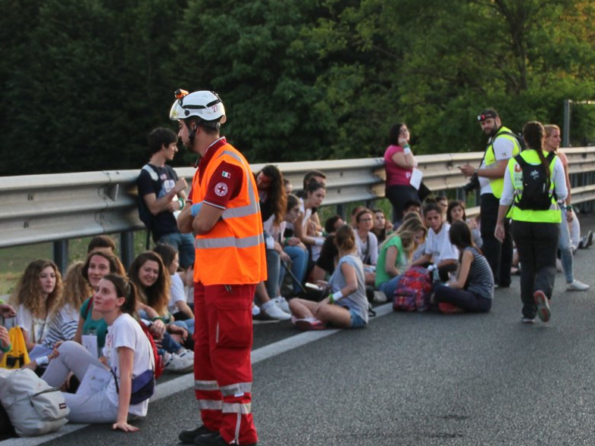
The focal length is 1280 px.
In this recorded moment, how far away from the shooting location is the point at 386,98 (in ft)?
148

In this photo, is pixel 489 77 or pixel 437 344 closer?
pixel 437 344

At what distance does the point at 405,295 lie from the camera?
460 inches

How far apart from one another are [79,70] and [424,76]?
105 feet

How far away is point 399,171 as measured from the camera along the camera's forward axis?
15.6 m

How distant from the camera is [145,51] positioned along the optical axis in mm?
65208

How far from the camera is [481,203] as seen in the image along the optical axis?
1417cm

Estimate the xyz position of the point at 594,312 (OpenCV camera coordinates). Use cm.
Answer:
(267, 81, 1167)

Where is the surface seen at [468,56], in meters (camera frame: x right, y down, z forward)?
(4.55, -4.43, 34.59)

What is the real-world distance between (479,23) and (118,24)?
36549 mm

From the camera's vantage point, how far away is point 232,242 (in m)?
6.70

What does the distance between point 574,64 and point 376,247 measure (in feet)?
64.5

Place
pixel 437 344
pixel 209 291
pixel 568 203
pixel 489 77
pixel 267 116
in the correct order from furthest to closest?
pixel 267 116, pixel 489 77, pixel 568 203, pixel 437 344, pixel 209 291

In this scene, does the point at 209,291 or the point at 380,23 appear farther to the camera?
the point at 380,23

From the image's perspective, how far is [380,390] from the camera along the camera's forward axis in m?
7.97

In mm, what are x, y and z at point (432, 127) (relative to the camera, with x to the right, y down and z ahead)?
(3698, -2619, 35568)

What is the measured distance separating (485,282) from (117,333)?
5352 mm

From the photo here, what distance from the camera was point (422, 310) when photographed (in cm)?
1170

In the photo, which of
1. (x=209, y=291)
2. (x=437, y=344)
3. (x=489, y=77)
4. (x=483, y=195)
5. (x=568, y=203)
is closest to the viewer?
(x=209, y=291)

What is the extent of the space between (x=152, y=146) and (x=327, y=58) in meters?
44.5

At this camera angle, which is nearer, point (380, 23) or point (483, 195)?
point (483, 195)

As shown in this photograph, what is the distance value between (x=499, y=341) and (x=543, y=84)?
23.2 meters

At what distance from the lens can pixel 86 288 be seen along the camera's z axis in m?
8.23
